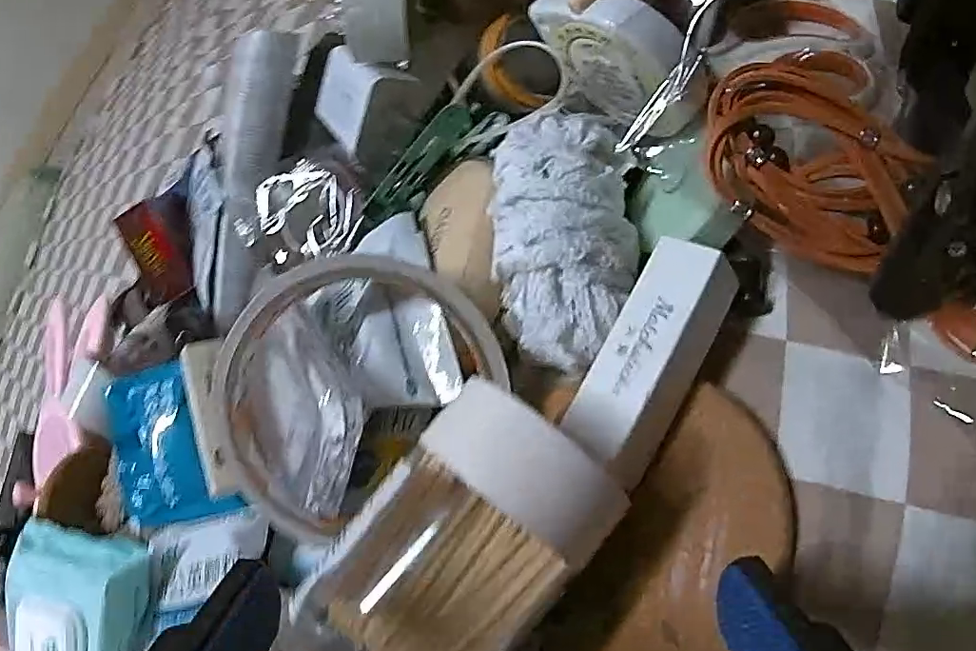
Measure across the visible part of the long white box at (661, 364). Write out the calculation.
Real size ≈ 2.4 cm
Endpoints: (607, 335), (692, 381)
Apparent size = sqrt((692 - 607)^2 + (381 - 335)^2) = 97 px
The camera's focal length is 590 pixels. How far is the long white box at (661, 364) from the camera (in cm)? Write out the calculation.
Depth = focal length * real size / apparent size = 590 * 2.4 / 97 = 14.6 cm
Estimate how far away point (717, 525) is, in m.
0.135
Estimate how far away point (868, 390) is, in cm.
12.7
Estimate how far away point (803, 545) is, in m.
0.127
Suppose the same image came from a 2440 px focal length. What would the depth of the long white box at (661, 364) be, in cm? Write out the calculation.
Depth = focal length * real size / apparent size = 2440 * 2.4 / 97 = 60.4 cm
